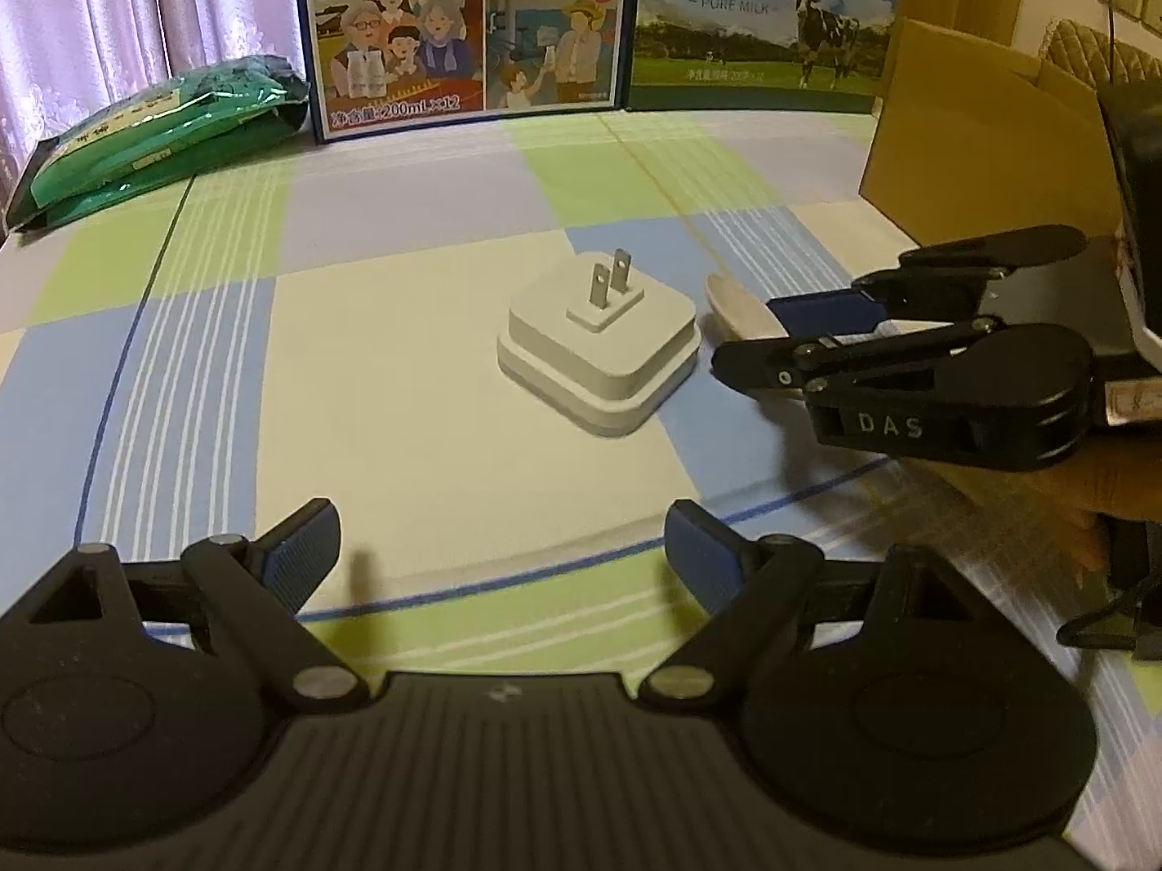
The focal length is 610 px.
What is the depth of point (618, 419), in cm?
21.0
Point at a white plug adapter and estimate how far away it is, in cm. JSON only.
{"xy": [597, 337], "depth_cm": 21.1}
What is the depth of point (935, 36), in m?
0.248
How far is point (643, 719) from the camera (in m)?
0.054
